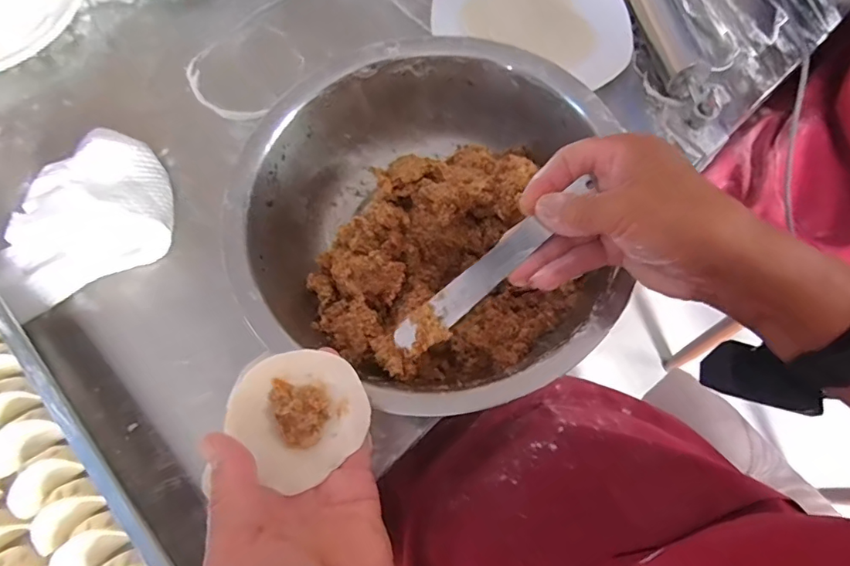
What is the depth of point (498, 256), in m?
0.298
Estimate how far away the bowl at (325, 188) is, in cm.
38.0
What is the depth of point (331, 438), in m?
0.260
